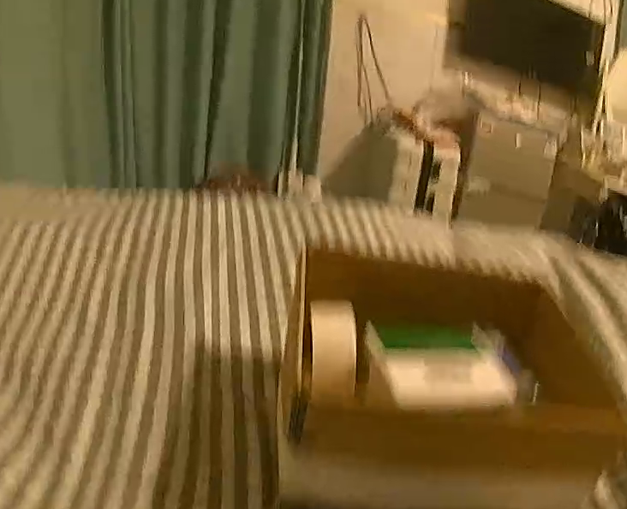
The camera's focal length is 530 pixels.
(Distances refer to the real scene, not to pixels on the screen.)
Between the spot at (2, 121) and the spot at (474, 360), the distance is 123.2 centimeters.
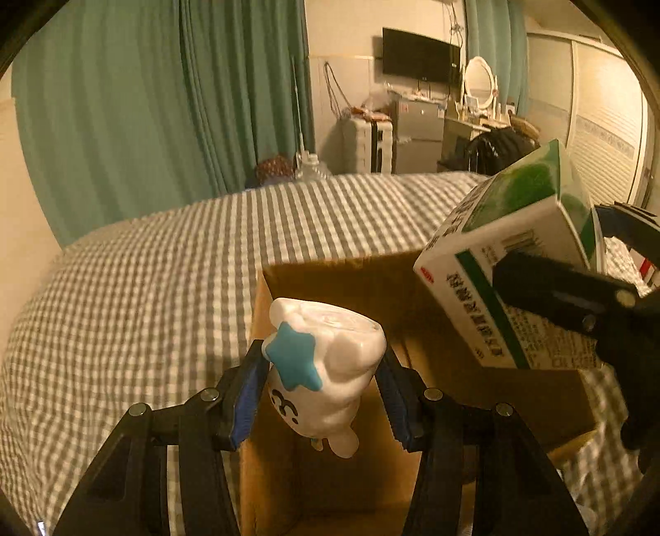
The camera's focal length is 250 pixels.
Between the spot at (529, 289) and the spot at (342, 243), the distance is 28.9 centimeters.
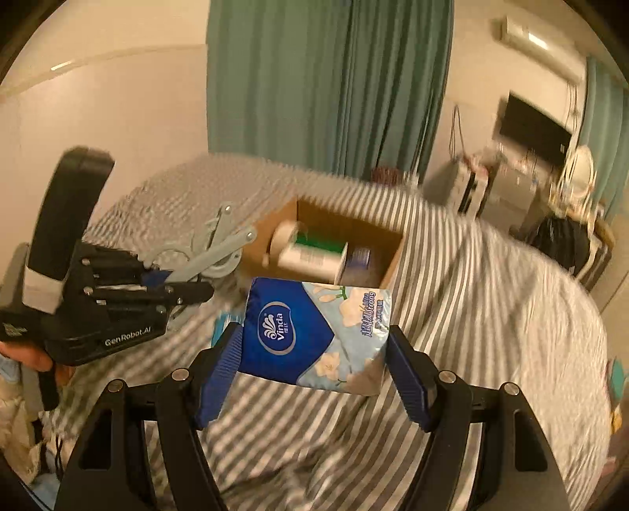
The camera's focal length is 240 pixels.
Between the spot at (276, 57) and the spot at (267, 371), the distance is 146.7 centimeters.
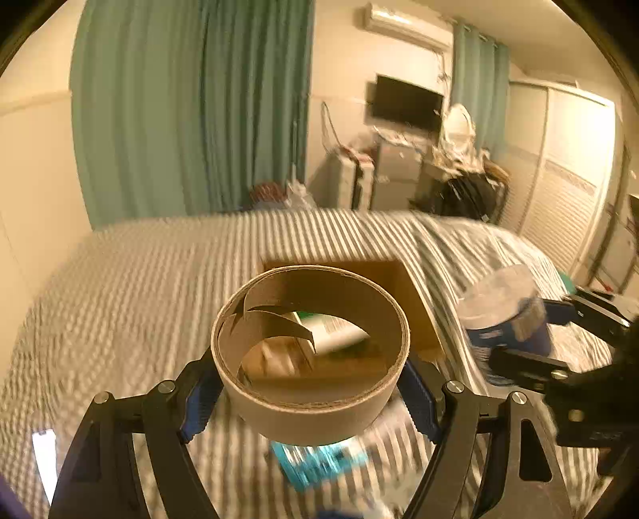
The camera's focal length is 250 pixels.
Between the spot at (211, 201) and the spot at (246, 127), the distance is 76.6 centimeters.
